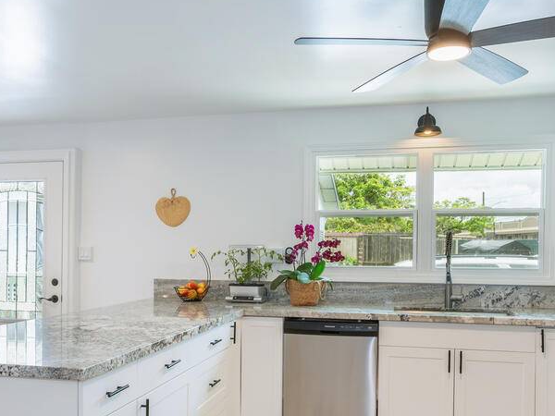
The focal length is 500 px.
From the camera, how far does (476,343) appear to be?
2.91m

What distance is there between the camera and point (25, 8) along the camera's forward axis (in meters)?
2.33

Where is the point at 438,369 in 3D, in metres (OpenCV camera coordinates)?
(0.98, 0.99, 2.96)

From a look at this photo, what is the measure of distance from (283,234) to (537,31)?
235 centimetres

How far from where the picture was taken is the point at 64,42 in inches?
107

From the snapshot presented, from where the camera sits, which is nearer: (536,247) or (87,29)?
(87,29)

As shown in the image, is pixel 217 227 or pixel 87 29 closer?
pixel 87 29

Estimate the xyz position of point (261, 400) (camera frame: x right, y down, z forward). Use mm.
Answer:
(-106, 1270, 3182)

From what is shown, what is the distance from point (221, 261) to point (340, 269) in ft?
3.13

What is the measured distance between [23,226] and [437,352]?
354cm

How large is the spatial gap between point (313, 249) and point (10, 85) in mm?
2345

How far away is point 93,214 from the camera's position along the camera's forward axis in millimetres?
4276

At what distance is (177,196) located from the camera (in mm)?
4110

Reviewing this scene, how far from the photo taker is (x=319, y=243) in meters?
3.60

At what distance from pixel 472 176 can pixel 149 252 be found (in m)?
2.60

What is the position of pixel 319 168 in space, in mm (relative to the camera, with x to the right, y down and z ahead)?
(328, -290, 3929)

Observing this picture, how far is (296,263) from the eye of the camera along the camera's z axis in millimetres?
3796

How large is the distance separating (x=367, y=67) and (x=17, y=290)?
11.3ft

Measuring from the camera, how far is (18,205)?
4.39 meters

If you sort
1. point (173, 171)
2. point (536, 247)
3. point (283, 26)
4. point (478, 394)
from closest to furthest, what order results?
point (283, 26), point (478, 394), point (536, 247), point (173, 171)

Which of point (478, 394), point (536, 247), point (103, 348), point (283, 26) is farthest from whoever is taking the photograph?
point (536, 247)

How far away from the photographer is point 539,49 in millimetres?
2720

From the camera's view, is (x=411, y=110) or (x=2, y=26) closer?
(x=2, y=26)
